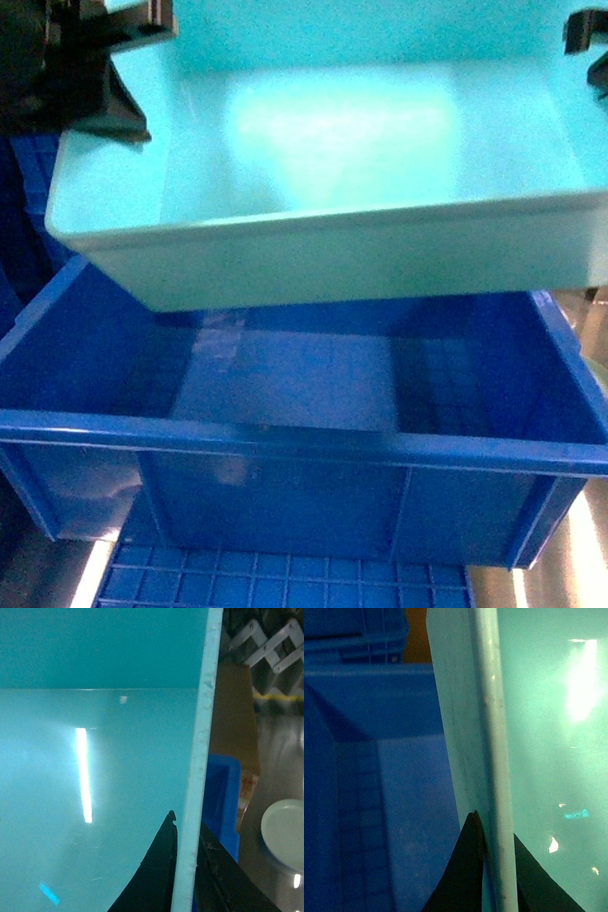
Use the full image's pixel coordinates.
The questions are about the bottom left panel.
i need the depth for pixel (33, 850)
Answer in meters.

~0.157 m

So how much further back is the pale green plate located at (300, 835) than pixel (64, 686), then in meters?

~0.439 m

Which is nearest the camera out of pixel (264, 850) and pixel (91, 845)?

pixel (91, 845)

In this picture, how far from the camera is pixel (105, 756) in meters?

~0.167 m

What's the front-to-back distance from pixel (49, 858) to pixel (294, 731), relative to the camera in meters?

~0.741 m

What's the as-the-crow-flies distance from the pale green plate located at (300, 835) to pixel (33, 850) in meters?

~0.672 m

